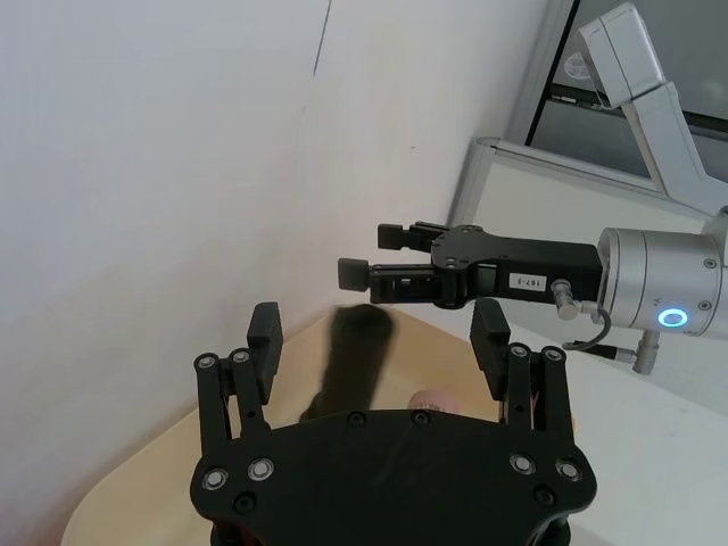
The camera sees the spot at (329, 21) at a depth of 286 millimeters.
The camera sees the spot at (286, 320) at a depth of 392 millimeters.
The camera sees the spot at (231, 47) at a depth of 229 millimeters.
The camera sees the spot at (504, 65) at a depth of 644 millimeters.
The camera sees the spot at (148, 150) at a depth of 212 millimeters.
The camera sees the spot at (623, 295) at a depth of 225 millimeters.
